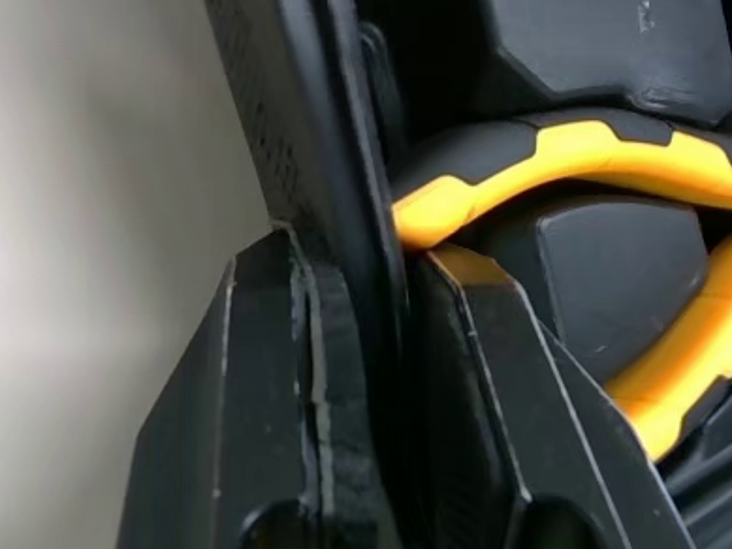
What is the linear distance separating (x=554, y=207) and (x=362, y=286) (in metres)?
0.033

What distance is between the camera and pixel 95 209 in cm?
10.5

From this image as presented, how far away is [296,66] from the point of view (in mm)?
73

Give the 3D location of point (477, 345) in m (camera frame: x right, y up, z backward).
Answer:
(0.010, -0.006, -0.069)

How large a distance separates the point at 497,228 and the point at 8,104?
72 mm

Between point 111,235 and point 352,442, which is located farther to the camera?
point 111,235

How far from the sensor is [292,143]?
80 millimetres

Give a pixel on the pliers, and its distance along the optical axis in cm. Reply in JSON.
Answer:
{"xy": [610, 160], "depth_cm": 10.0}

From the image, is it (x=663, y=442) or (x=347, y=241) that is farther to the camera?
(x=663, y=442)

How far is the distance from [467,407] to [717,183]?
0.070m

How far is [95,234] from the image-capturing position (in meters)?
0.104

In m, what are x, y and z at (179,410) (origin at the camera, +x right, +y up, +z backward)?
(-0.016, -0.012, -0.063)

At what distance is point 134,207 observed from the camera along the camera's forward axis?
106 mm

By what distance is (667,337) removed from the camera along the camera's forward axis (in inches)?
4.38

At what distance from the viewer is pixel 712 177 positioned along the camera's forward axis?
0.112 metres

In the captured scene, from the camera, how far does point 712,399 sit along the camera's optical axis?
109 millimetres

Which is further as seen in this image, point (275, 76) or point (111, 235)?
point (111, 235)
